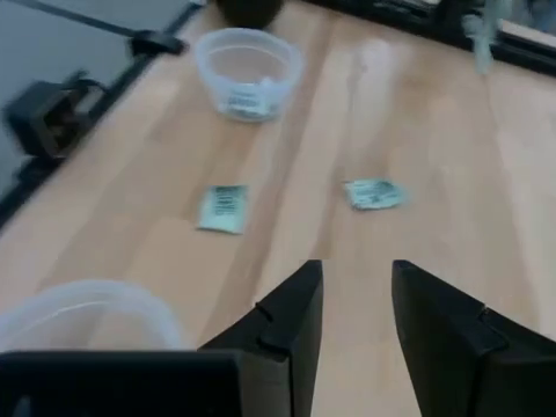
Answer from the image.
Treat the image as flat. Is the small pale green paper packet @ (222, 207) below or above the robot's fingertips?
above
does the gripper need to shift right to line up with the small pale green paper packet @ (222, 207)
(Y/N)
N
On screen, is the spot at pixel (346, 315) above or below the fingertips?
below
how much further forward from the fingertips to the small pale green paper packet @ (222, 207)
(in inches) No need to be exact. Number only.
8
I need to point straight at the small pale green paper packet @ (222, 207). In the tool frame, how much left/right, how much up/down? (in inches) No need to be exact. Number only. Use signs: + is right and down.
-4, 2
